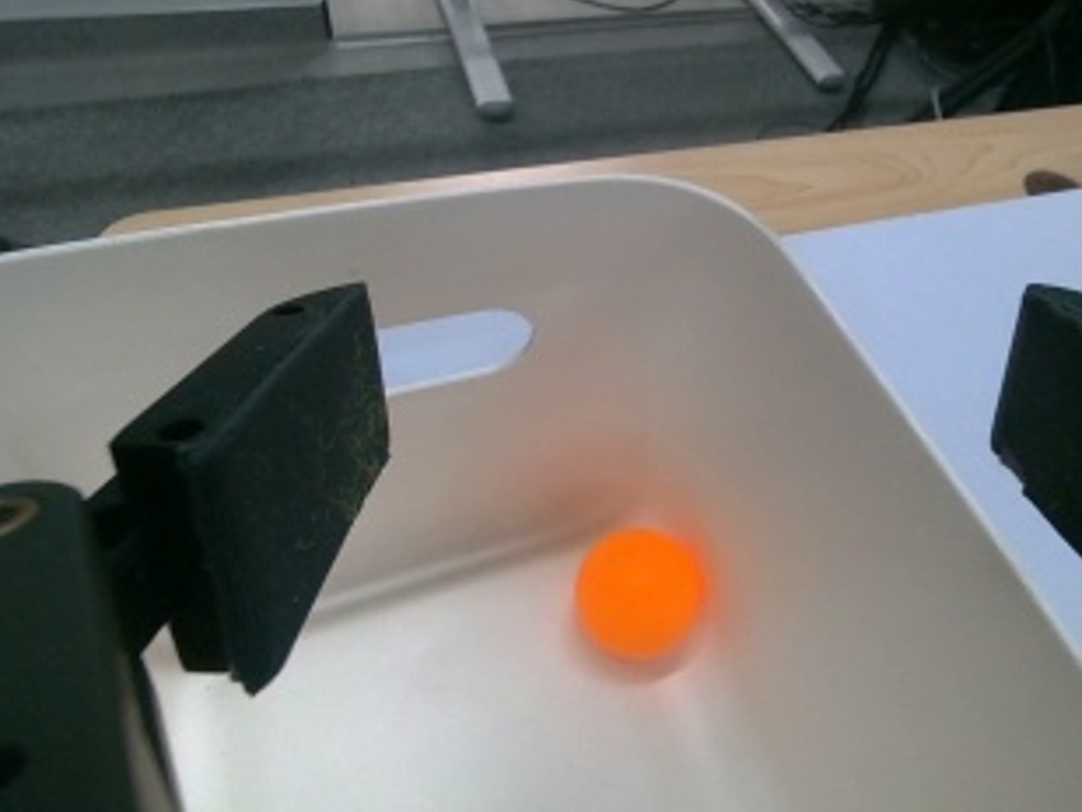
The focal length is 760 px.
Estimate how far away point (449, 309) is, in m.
0.185
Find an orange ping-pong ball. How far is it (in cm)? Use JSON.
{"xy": [642, 575], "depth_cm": 24.1}
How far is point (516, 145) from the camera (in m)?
1.489
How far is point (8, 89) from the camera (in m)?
1.348
